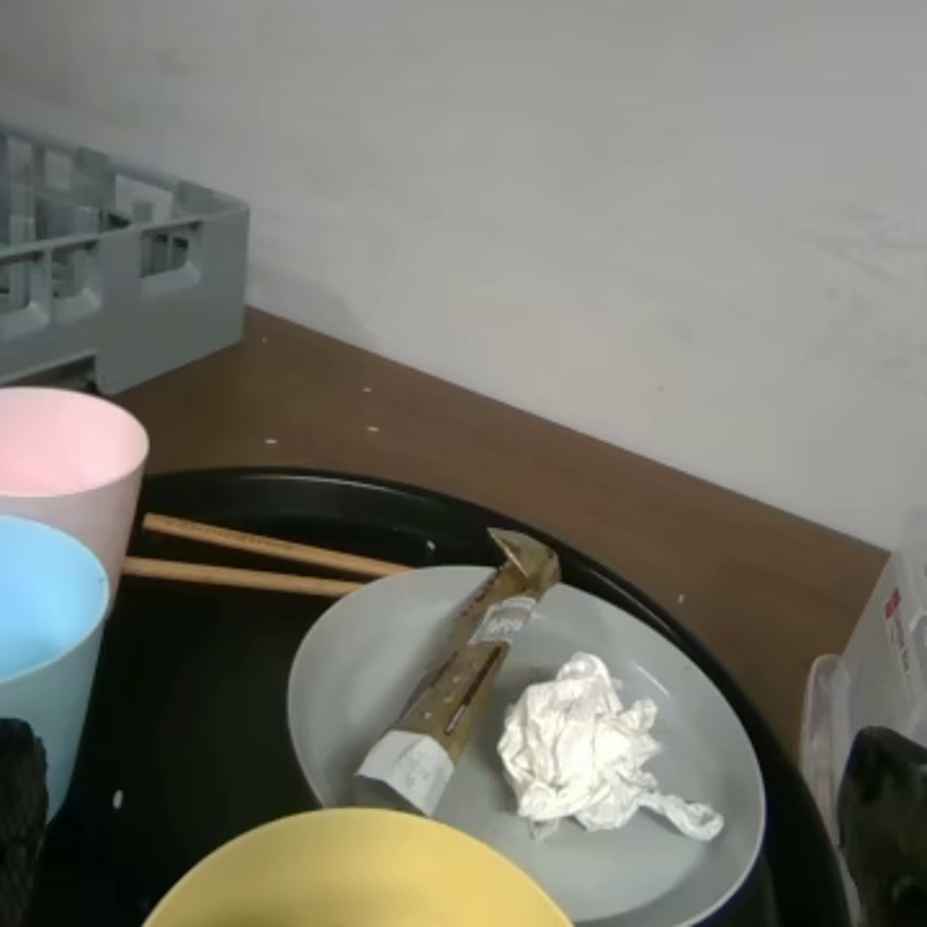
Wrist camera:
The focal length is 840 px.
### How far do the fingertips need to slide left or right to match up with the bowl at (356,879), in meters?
Something like 0.024 meters to the left.

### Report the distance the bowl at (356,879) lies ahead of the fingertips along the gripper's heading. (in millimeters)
Still 97 millimeters.

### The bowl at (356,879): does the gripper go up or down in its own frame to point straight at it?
It's down in the gripper's frame.

